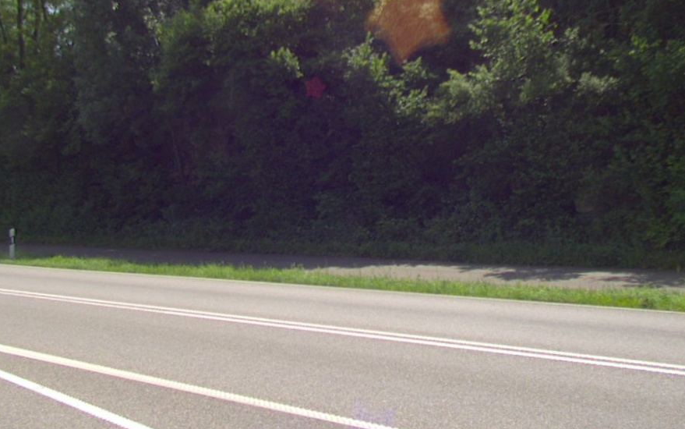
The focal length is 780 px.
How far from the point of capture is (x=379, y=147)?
23.9 metres

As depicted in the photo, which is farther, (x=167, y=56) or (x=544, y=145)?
(x=167, y=56)

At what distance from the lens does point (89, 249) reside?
32251mm

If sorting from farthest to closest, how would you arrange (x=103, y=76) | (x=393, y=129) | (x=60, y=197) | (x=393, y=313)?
(x=60, y=197) > (x=103, y=76) > (x=393, y=129) > (x=393, y=313)

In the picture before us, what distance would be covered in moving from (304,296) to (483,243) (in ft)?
31.7

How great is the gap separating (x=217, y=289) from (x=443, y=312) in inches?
203

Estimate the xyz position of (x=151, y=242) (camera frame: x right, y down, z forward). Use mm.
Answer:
(-7427, 1048, 29807)

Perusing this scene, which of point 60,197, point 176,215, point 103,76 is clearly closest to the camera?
point 176,215

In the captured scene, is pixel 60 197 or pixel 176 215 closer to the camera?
pixel 176 215

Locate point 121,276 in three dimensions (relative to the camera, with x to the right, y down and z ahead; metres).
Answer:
(-5.24, 1.41, 18.12)

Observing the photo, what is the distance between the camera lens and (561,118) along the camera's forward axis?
73.1 ft

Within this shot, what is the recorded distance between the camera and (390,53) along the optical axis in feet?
86.6

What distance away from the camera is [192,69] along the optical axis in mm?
27320

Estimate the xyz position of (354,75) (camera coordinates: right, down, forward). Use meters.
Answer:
(0.33, -4.19, 24.06)

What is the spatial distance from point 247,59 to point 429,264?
918 cm

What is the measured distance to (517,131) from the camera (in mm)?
21124

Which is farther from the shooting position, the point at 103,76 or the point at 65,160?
the point at 65,160

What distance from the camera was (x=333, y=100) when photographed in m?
25.6

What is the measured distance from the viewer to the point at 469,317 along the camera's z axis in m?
10.4

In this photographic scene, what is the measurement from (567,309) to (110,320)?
6288 millimetres

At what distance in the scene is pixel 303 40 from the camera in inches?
997

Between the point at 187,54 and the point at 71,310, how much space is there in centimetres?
1588

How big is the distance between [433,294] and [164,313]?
4.53 meters
